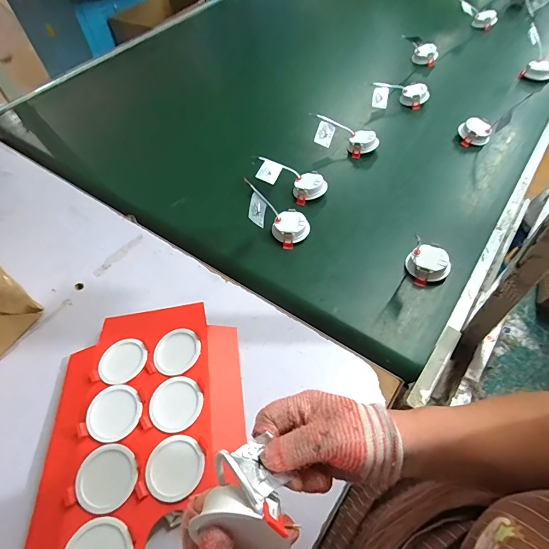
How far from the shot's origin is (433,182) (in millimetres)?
795

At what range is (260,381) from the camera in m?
0.523

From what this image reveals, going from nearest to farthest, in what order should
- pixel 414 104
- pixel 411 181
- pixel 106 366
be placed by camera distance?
pixel 106 366
pixel 411 181
pixel 414 104

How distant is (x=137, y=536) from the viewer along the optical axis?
40.3cm

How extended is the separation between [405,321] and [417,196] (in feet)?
1.119

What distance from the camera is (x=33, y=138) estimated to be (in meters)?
0.970

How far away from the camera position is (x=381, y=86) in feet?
3.042

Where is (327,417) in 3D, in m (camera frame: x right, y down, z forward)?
(0.042, 0.114, 0.281)

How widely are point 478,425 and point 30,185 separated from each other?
3.249 feet

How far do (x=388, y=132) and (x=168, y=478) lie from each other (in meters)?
0.855

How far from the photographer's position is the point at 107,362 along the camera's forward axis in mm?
526

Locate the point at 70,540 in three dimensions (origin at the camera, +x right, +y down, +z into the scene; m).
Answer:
(-0.226, 0.294, 0.392)

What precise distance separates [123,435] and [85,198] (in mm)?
564

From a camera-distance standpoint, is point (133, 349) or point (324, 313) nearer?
point (133, 349)

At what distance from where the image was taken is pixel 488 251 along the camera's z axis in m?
0.640

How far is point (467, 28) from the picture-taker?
124.3cm

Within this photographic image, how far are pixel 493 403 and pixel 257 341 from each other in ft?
1.087

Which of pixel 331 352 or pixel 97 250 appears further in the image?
pixel 97 250

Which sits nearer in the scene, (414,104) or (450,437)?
(450,437)

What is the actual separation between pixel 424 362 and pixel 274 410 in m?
0.342

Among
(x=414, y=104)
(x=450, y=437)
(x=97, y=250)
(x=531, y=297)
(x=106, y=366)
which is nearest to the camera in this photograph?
(x=450, y=437)

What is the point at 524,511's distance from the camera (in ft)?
0.751

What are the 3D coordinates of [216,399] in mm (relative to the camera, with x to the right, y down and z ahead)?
(-80, 172, 489)
